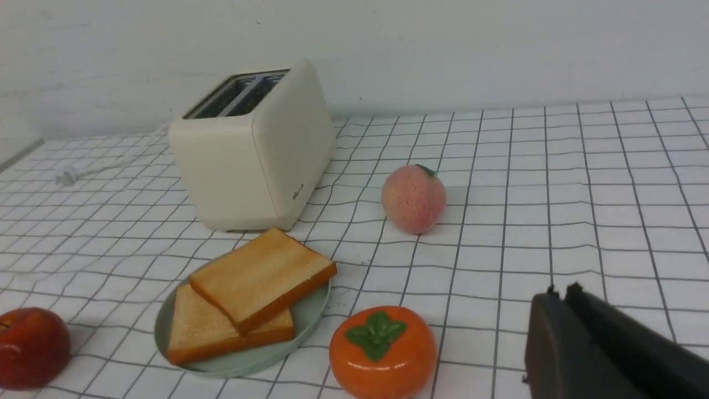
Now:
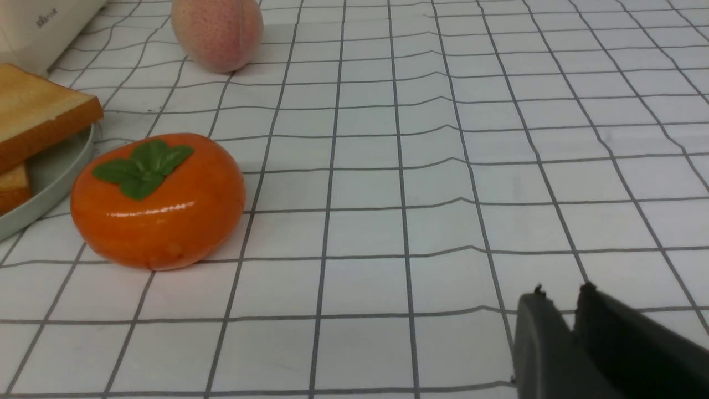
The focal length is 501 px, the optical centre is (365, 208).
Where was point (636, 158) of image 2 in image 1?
out of view
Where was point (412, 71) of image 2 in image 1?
[566, 240]
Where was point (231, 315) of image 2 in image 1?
out of view
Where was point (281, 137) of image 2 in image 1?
[458, 296]
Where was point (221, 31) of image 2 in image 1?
[417, 211]
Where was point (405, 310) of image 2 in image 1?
out of view
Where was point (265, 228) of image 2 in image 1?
[448, 376]
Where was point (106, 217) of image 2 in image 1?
[353, 369]
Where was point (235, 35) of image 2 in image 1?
[426, 212]
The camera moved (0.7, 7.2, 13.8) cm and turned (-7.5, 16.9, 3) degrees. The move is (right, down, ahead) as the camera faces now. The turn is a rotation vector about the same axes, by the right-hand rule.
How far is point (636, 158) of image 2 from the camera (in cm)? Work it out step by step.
Match in image 1: out of view, so can't triangulate
Depth ≈ 32.9 cm
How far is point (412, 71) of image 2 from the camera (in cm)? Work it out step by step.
Match in image 1: (566, 240)
Lens distortion: small
Corrected for the turn = (566, 240) rotated by (7.5, -16.9, -3) degrees = (408, 168)
Parallax in y = 168 − 71 = 97 px
Pixels from centre = 168 − 208 = -40 px
Depth = (focal length × move down − pixels from centre × move ahead) / parallax = (501 × 7.2 − (-40) × 13.8) / 97 = (3607.2 − (-552)) / 97 = 4159.2 / 97 = 42.9 cm
